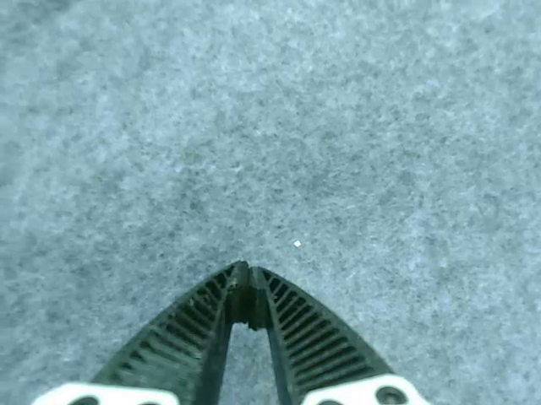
### How far is the surface at (256, 136) away from the surface at (188, 90)?
a) 3.0 centimetres
b) 1.8 centimetres
a)

### In this picture, how far from the camera is the surface at (165, 173)?
a) 7.3 centimetres
b) 13.4 centimetres
c) 3.9 centimetres
d) 2.1 centimetres
b)

### Let me know the depth of the surface at (220, 186).
a) 6.1 centimetres
b) 13.4 centimetres
b)

